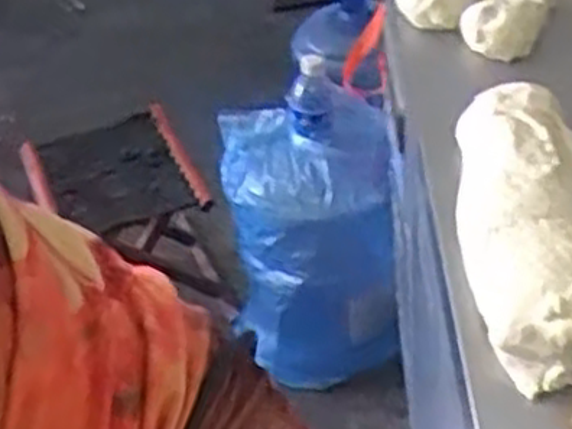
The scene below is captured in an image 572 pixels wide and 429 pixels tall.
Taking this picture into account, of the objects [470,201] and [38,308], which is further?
[470,201]

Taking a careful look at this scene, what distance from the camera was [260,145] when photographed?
58.86 inches

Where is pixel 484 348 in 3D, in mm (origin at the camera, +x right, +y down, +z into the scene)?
(127, 86, 635)

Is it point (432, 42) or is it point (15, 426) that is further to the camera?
point (432, 42)

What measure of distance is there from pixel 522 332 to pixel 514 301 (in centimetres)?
2.0

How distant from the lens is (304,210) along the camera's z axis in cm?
146.6

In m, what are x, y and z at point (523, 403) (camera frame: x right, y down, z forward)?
(0.147, 0.117, 0.611)

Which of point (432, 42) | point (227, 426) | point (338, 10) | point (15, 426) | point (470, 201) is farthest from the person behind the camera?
point (338, 10)

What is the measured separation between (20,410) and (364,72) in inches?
60.50

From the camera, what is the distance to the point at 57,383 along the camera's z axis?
254 mm

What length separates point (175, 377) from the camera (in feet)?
0.908

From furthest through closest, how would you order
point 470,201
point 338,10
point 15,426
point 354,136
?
1. point 338,10
2. point 354,136
3. point 470,201
4. point 15,426

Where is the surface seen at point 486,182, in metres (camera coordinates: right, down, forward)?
(0.138, -0.022, 0.688)

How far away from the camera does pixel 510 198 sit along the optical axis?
66.5 centimetres

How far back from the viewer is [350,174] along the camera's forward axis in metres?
1.430

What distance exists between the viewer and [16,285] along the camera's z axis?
0.253 meters

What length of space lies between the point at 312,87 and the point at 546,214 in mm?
837

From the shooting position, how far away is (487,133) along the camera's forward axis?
0.727m

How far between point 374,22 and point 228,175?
40.8 cm

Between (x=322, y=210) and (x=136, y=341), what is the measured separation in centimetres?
118.0

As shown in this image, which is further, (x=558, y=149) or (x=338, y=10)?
(x=338, y=10)

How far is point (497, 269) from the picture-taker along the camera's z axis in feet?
2.056

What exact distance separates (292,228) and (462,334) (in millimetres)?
826
